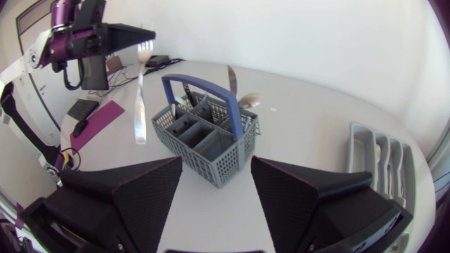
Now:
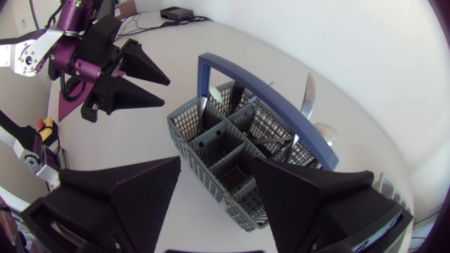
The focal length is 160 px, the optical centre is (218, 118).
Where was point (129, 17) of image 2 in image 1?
[117, 71]
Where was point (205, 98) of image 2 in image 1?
[174, 104]
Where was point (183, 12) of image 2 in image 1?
[160, 58]
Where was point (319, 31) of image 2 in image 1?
[263, 39]
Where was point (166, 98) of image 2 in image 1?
hidden
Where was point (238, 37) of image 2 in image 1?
[205, 67]
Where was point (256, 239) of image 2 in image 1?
[234, 200]
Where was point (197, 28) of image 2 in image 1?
[173, 69]
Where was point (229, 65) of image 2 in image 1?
[174, 75]
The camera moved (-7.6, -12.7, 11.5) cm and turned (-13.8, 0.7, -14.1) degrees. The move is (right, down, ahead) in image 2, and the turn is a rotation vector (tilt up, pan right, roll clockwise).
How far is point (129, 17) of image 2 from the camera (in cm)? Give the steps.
In image 1: (117, 71)
Lens distortion: too large to triangulate
Estimated depth ≈ 100.0 cm
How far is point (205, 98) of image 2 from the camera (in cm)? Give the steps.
In image 1: (174, 104)
Lens distortion: small
With the camera's turn undone = (174, 104) rotated by (13.8, -0.7, 14.1) degrees = (179, 52)
Disparity in y = 52 - 98 = -46 px
Pixels from centre = 52 - 118 = -66 px
Depth = (focal length * move down - pixels from centre * move ahead) / disparity = (160 * (-12.7) - (-66) * 11.5) / (-46) = (-2032 - (-759)) / (-46) = -1273 / (-46) = 27.7 cm
